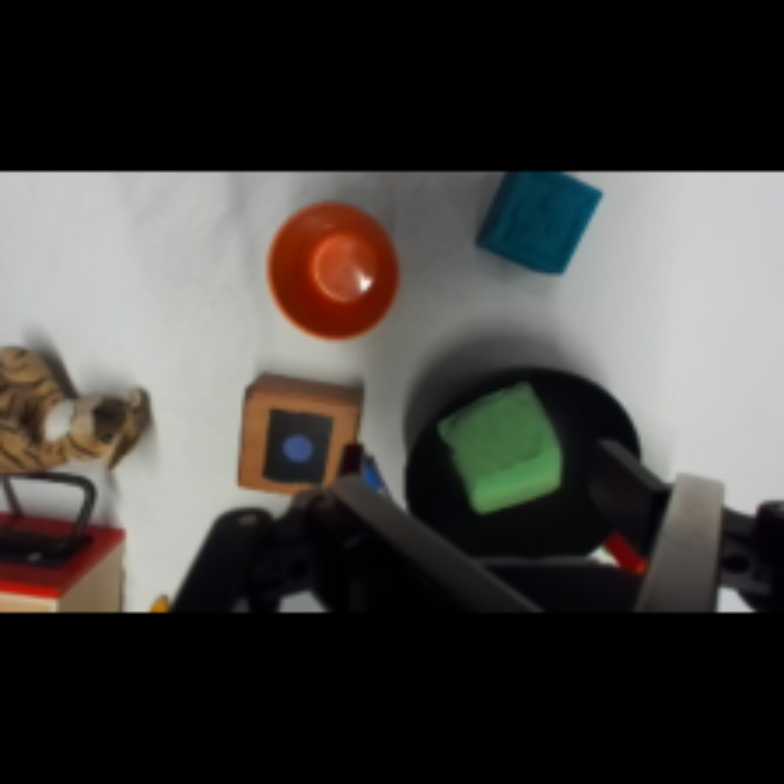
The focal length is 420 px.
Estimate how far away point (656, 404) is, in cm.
36.2
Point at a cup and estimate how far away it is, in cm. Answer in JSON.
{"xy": [334, 271], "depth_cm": 32.4}
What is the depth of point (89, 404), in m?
0.313
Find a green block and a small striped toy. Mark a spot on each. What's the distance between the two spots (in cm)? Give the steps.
Green block: pixel (502, 449), depth: about 33.1 cm
Small striped toy: pixel (61, 418), depth: about 30.4 cm
Difference in the image plane: about 32.5 cm
Depth difference = 33.1 - 30.4 = 2.7 cm
Total distance = sqrt(difference in the image plane^2 + depth difference^2) = sqrt(32.5^2 + 2.7^2) = 32.6 cm
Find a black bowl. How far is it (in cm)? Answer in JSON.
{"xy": [596, 411], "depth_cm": 31.7}
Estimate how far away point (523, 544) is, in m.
0.361
